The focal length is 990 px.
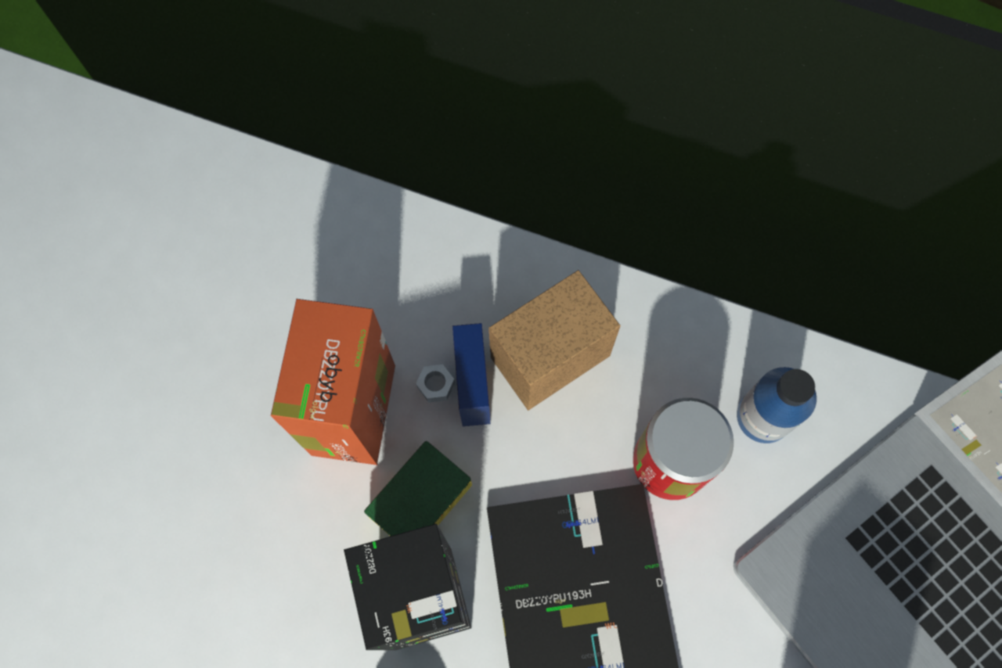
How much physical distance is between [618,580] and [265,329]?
0.420 m

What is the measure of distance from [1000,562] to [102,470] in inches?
33.15

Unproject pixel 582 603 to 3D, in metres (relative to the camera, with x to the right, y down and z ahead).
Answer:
(0.073, 0.243, 0.887)

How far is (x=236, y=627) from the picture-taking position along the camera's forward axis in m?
0.898

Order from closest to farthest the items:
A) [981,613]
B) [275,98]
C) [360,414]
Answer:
1. [360,414]
2. [981,613]
3. [275,98]

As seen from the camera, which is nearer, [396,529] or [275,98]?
[396,529]

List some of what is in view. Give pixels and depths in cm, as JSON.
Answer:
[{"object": "box", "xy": [471, 375], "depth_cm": 89.5}]

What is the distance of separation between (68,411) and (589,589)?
530 mm

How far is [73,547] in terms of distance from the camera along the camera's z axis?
36.26 inches

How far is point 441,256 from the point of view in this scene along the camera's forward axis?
1008mm

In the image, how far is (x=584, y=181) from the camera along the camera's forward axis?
1.497m

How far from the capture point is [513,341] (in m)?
0.876

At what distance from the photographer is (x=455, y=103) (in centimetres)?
142.2

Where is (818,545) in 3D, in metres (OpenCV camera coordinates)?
(0.291, 0.194, 0.905)

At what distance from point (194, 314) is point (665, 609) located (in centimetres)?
53.9

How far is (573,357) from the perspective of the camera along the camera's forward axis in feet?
2.872

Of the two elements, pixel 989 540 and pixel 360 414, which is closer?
pixel 360 414

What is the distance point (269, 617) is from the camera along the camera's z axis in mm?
900
